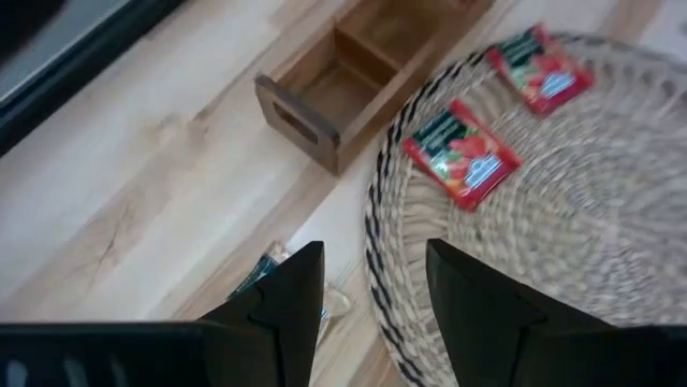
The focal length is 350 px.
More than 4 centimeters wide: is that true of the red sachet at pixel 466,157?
Yes
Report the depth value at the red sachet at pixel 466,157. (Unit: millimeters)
About 280 millimeters
